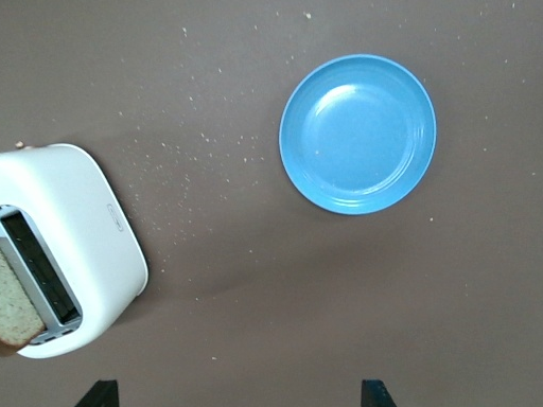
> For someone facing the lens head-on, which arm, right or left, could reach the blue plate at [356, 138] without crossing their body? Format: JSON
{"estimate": "left"}
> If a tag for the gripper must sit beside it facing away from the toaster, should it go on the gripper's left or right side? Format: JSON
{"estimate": "right"}
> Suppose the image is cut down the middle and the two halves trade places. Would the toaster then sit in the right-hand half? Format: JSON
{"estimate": "yes"}
